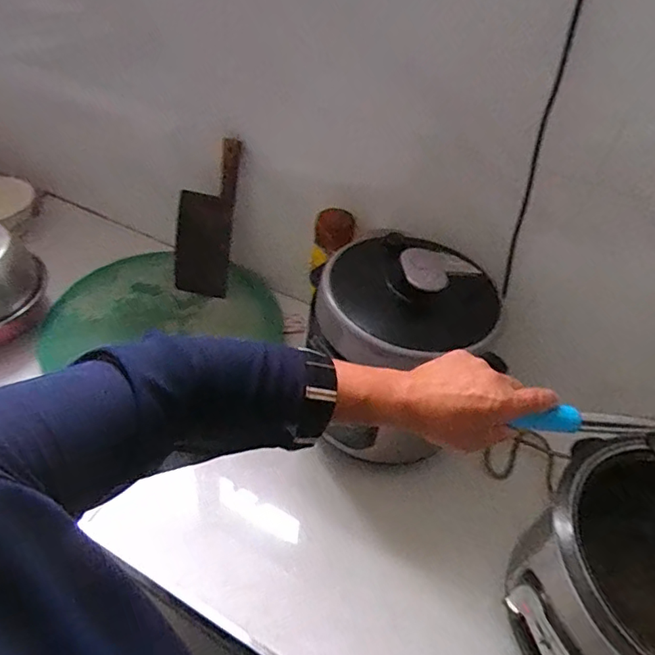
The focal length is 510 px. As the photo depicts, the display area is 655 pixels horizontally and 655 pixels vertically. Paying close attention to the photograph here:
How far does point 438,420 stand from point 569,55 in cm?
48.5

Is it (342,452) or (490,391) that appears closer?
(490,391)

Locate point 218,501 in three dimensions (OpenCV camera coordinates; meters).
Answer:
(-0.163, 0.260, 0.760)

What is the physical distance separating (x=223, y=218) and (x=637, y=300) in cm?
71.2

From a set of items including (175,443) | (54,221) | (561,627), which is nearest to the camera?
(175,443)

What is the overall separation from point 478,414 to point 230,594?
487mm

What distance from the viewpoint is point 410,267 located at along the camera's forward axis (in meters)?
0.699

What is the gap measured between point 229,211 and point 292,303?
0.233 metres

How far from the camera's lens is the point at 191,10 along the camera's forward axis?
80.4cm

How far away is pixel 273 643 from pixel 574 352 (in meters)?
0.606

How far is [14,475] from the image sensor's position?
0.234 metres

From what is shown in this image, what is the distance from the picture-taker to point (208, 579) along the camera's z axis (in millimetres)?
717

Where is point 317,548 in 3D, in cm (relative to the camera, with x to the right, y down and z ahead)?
(-1.5, 32.3, 75.6)

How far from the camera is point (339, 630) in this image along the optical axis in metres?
0.704

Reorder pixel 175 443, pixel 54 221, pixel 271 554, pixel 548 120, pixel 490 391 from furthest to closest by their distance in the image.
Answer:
1. pixel 54 221
2. pixel 271 554
3. pixel 548 120
4. pixel 490 391
5. pixel 175 443

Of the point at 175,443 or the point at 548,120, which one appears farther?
the point at 548,120

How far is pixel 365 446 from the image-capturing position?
775mm

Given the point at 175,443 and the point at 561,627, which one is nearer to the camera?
the point at 175,443

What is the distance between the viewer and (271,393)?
1.349ft

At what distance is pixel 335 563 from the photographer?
0.747m

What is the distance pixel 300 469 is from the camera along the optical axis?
79.1cm

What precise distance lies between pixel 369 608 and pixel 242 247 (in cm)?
68.4

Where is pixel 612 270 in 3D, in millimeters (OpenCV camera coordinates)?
(408, -82, 767)
